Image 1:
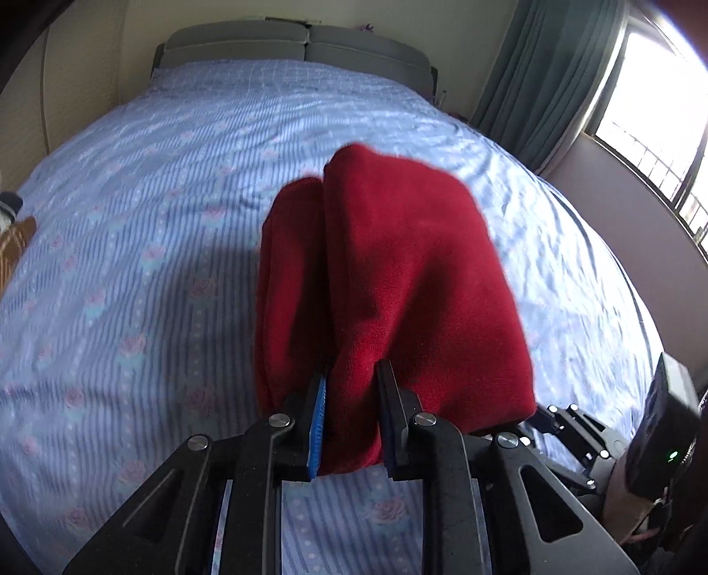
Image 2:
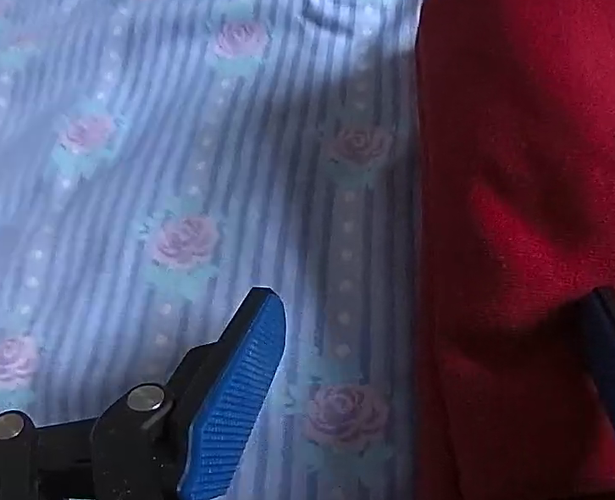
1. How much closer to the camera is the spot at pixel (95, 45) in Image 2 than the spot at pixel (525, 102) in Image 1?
1069 mm.
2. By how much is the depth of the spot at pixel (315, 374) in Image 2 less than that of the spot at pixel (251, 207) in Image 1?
105 mm.
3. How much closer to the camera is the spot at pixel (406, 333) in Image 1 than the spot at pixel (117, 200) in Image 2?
35 mm.
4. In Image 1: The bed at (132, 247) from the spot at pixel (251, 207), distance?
121 mm.
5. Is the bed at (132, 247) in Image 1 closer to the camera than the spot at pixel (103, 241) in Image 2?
No.
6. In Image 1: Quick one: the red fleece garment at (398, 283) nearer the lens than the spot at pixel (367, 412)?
No.
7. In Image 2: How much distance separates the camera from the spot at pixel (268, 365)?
112 mm.
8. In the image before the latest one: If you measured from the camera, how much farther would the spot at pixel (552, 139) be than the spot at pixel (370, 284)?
1015 mm.
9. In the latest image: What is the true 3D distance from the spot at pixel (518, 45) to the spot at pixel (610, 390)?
82 mm.
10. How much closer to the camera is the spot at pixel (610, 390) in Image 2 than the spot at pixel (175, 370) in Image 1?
57 mm.
